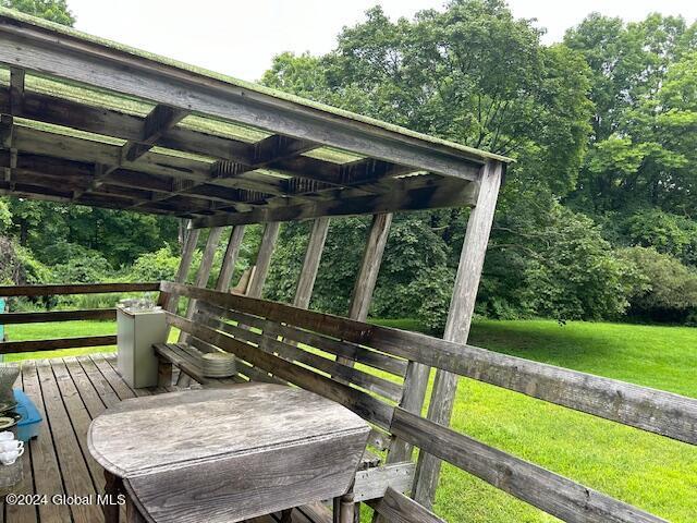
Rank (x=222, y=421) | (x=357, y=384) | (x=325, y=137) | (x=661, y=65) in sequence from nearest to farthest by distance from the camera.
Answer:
(x=222, y=421) < (x=325, y=137) < (x=357, y=384) < (x=661, y=65)

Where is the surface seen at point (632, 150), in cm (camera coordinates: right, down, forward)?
(1019, -397, 1673)

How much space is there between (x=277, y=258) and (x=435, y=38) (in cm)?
597

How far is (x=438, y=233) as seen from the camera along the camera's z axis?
35.8ft

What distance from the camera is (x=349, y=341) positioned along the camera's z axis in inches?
102

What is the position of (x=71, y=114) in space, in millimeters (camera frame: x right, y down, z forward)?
(-1321, -698, 2219)

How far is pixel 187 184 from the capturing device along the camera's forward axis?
3793mm

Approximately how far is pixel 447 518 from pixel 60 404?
3085 mm

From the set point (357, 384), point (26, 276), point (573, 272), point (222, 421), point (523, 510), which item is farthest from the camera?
point (26, 276)

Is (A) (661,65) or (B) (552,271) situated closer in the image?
(B) (552,271)

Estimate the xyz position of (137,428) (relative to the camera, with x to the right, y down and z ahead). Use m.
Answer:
(-0.70, 0.56, 1.55)

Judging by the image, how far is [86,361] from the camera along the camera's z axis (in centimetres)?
539

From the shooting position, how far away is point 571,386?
1487 mm

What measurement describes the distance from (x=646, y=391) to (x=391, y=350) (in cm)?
113

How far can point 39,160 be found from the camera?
3543 mm

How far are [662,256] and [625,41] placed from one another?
31.2 ft

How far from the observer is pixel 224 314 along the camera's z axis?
4.11 m

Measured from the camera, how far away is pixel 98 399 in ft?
12.9

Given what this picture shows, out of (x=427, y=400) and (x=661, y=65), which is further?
(x=661, y=65)

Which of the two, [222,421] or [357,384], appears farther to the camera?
[357,384]

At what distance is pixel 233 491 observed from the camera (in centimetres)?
140

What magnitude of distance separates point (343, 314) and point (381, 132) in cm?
784

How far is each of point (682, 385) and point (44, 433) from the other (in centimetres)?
944
